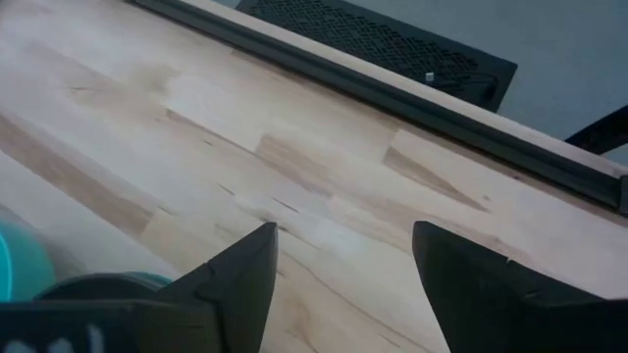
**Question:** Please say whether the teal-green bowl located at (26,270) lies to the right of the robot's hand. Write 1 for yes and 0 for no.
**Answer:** 0

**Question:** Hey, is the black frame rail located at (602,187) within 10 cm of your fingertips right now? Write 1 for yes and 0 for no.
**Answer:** 0

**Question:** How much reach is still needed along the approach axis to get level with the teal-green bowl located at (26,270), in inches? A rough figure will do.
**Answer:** ~4 in

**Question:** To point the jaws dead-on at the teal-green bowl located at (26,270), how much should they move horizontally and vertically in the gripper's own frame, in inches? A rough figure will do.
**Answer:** 9 in left / 4 in down

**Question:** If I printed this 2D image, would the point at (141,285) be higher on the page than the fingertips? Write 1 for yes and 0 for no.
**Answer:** 0

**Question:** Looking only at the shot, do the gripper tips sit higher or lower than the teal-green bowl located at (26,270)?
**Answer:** higher

